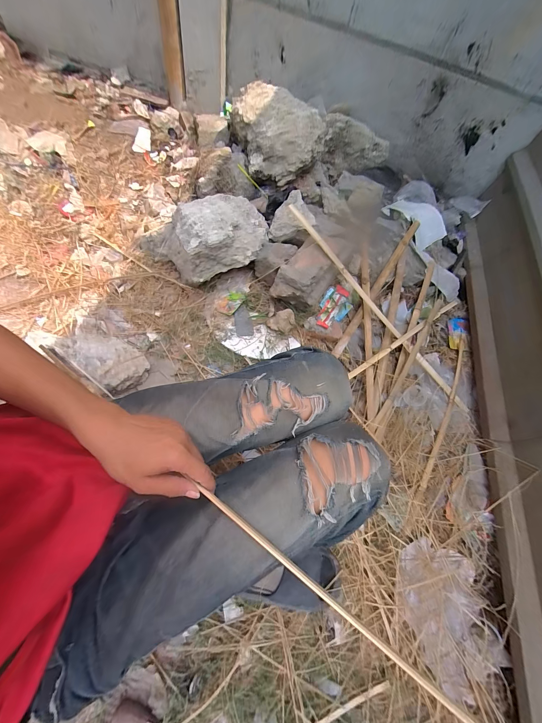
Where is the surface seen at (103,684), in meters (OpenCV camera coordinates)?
(-0.184, 0.354, 0.291)

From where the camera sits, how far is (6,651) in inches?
8.62

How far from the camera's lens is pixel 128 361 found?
0.757m

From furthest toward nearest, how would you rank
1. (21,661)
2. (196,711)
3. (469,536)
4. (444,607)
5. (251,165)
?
(251,165), (469,536), (444,607), (196,711), (21,661)

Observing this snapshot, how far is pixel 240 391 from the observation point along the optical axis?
354 millimetres

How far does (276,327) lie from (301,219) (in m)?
0.397

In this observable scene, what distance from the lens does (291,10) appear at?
1.047 meters

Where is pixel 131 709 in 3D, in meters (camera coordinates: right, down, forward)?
(-0.271, 0.675, 0.515)

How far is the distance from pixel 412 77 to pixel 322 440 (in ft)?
4.868

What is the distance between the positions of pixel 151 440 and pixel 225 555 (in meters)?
0.160

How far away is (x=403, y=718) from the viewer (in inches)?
22.05

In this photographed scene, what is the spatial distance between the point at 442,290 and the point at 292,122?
0.863 meters

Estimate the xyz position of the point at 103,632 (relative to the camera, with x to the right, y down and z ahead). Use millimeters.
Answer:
(-188, 304, 298)

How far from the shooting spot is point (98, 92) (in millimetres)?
1170

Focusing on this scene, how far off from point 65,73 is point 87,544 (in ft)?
5.982

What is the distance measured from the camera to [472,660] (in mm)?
608

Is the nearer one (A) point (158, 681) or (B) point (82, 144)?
(A) point (158, 681)

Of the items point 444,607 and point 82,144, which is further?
point 82,144

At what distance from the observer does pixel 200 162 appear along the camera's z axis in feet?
3.608

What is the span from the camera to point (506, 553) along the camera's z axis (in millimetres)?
675

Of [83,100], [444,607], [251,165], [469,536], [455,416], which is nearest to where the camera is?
[444,607]

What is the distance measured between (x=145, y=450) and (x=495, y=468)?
933 mm

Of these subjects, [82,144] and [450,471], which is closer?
[450,471]
